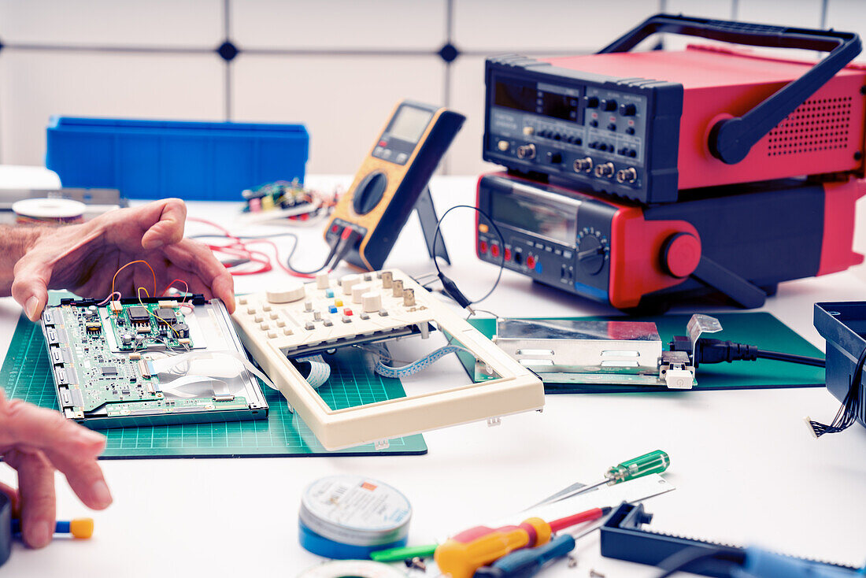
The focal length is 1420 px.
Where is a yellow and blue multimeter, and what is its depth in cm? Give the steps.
Pixel: (396, 183)
Edge pixels: (354, 264), (435, 108)
Size in the image = sqrt((435 - 354)**2 + (264 - 108)**2) = 176 px
True size ~ 17.8 cm
Distance from the camera = focal length * true size / size in the image = 1420 * 17.8 / 176 = 143.6 cm
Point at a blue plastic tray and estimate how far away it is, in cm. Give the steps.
Pixel: (175, 155)
Edge pixels: (48, 153), (305, 157)
Size in the image = sqrt((305 - 48)**2 + (157 - 153)**2) = 257 px
True size ~ 30.7 cm
Distance from the camera = focal length * true size / size in the image = 1420 * 30.7 / 257 = 169.6 cm
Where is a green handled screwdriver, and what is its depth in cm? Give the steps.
Pixel: (617, 474)
Edge pixels: (527, 509), (668, 457)
Size in the image = sqrt((668 - 527)**2 + (509 - 457)**2) = 150 px
True size ~ 10.9 cm
Distance from the camera = focal length * true size / size in the image = 1420 * 10.9 / 150 = 103.2 cm
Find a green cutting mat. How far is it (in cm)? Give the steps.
Pixel: (715, 372)
Edge pixels: (460, 357), (821, 354)
Size in the image = sqrt((821 - 460)**2 + (357 - 354)**2) = 361 px
True size ~ 31.2 cm
Distance from the camera = focal length * true size / size in the image = 1420 * 31.2 / 361 = 122.7 cm
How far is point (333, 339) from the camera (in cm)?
116.2
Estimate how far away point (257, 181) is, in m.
1.724
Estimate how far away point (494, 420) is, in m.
1.087
